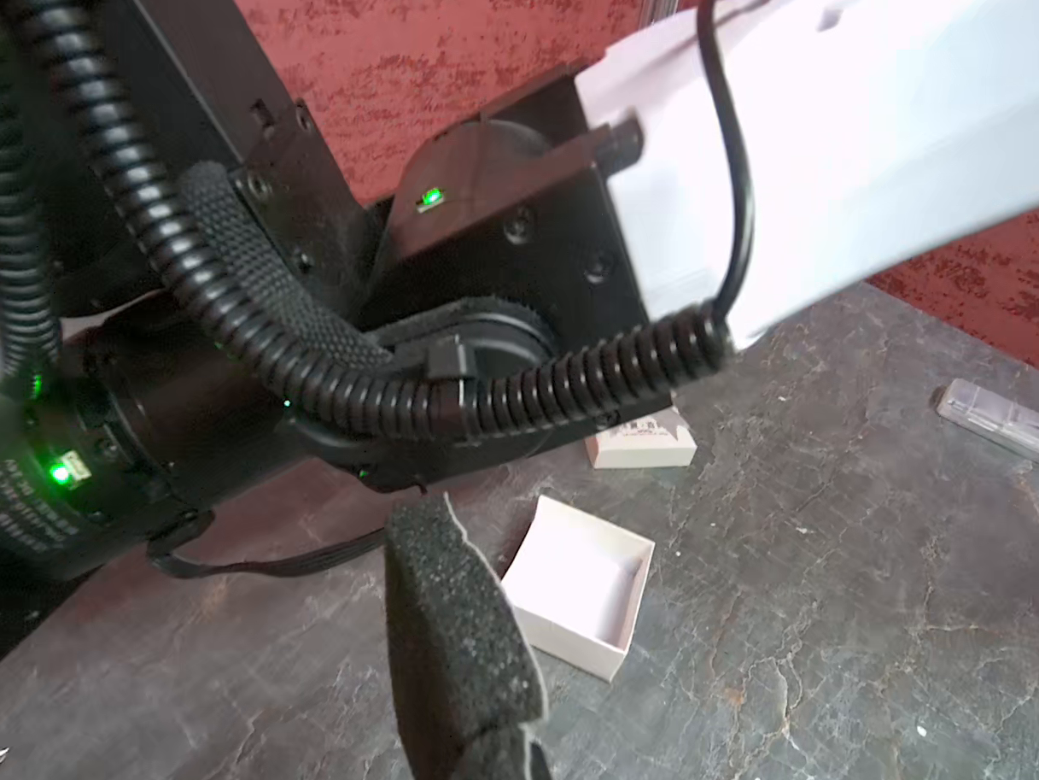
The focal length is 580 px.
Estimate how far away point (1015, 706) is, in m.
0.318
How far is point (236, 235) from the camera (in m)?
0.108
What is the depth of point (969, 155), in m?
0.100
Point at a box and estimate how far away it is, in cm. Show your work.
Location: (574, 583)
Edges: (548, 653), (605, 521)
Span in pixels = √((605 - 548)² + (653 - 521)²) = 144 px
Actual span ≈ 7.8 cm
Depth = focal length × actual span / span in pixels = 580 × 7.8 / 144 = 31.4 cm
